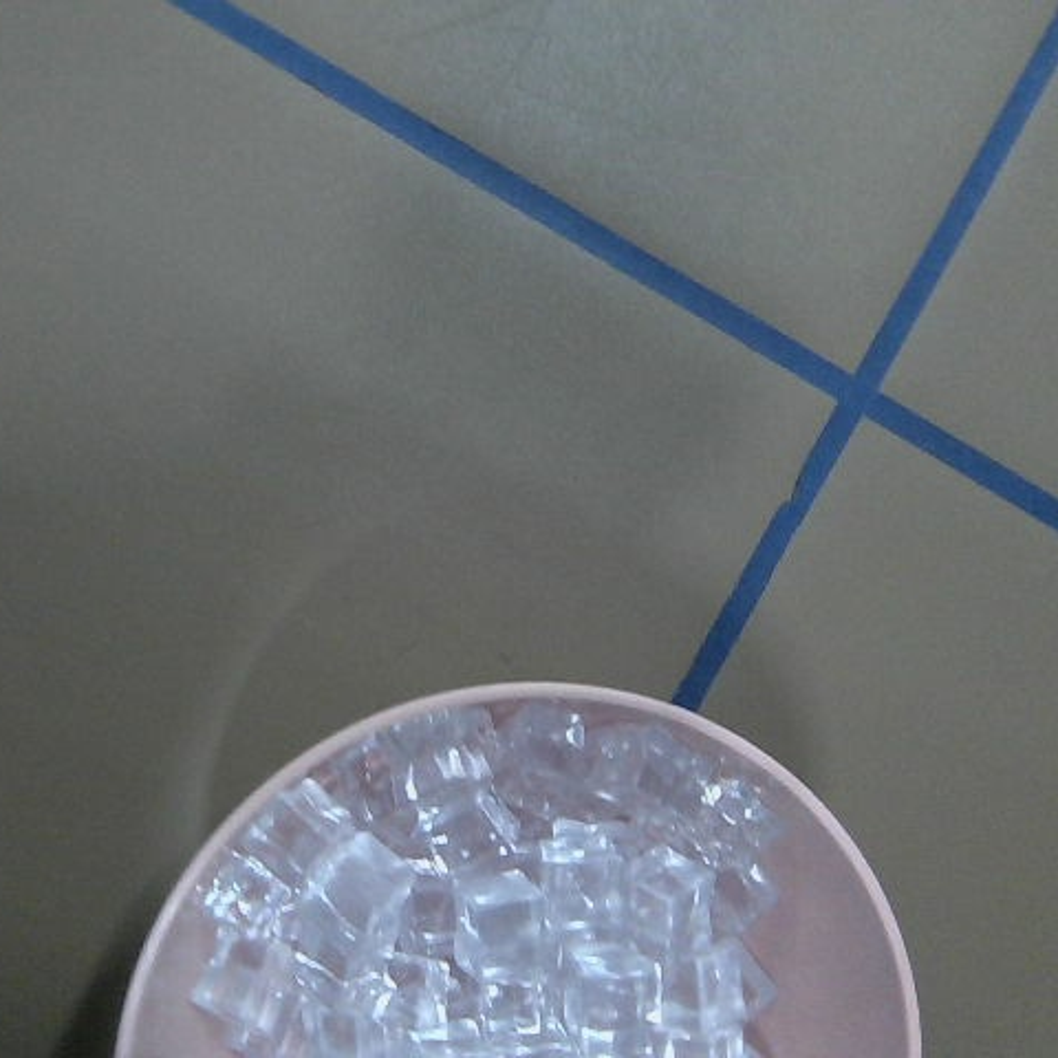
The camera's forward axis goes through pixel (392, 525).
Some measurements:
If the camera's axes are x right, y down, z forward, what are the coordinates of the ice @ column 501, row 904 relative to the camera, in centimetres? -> (3.0, 10.5, 28.2)
